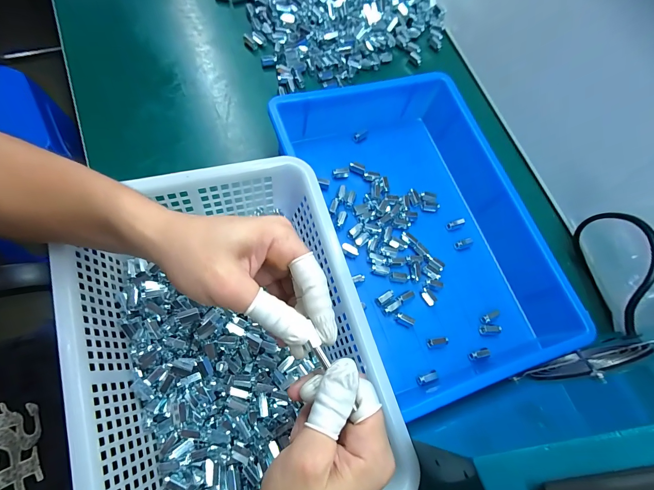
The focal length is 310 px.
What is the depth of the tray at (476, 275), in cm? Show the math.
Opposite edges: (366, 83), (502, 380)
Physical size ≈ 39.4 cm
Apparent size = sqrt((502 - 366)^2 + (380 - 83)^2) = 327 px
Depth = focal length * physical size / apparent size = 310 * 39.4 / 327 = 37.4 cm
